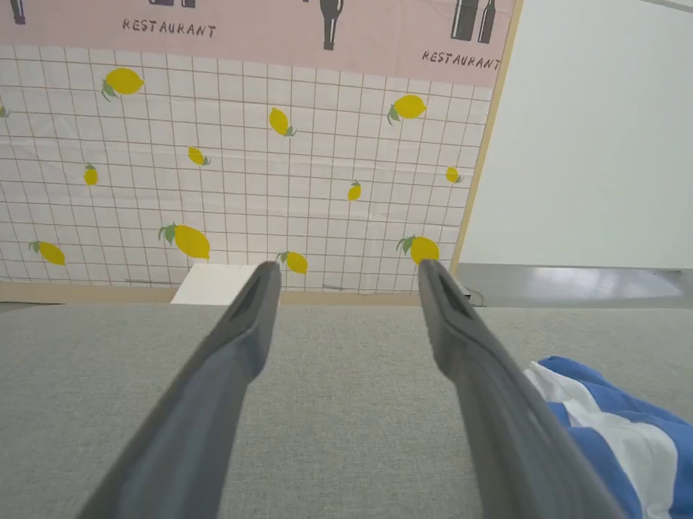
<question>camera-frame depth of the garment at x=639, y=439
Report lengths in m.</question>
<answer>Around 0.203 m.</answer>
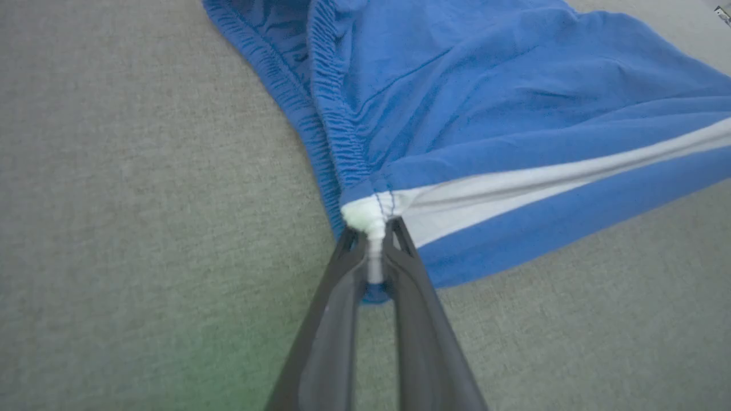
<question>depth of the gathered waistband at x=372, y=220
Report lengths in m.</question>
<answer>Around 0.094 m.</answer>
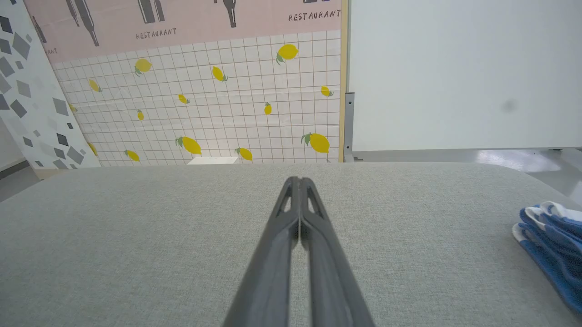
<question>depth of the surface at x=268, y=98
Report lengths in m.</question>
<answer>Around 0.894 m.</answer>
